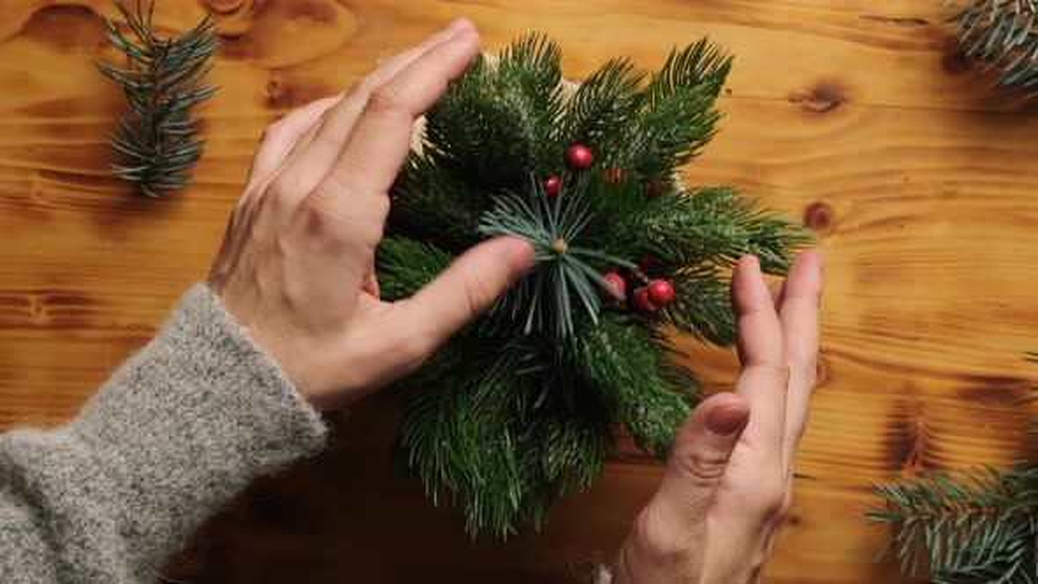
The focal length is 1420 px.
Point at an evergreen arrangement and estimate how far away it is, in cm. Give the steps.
Pixel: (581, 275)
Edges: (489, 532), (627, 60)
Size in pixels = √((627 - 489)² + (532 - 60)²) = 492 px
Real size ≈ 23.0 cm
Distance from the camera = focal length × real size / size in pixels = 1420 × 23.0 / 492 = 66.4 cm
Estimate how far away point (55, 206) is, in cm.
79.2
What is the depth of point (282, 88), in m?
0.801
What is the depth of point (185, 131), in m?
0.789
